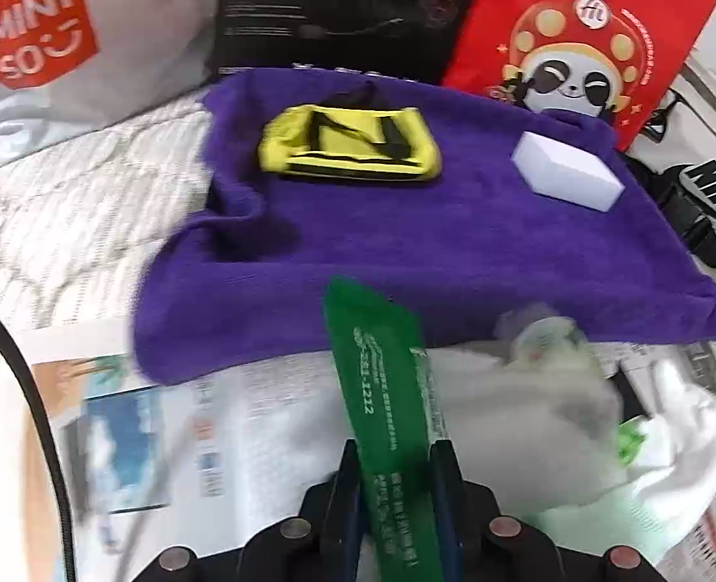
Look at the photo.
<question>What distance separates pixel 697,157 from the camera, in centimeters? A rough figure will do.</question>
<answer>30 cm</answer>
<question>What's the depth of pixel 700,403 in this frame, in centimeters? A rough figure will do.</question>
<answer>15 cm</answer>
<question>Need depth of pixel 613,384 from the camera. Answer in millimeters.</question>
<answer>149 mm</answer>
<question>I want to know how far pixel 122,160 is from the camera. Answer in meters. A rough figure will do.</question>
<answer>0.23 m</answer>
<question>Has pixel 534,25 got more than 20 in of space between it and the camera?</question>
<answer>Nope</answer>
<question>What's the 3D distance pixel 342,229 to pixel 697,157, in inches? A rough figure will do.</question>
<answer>16 in</answer>
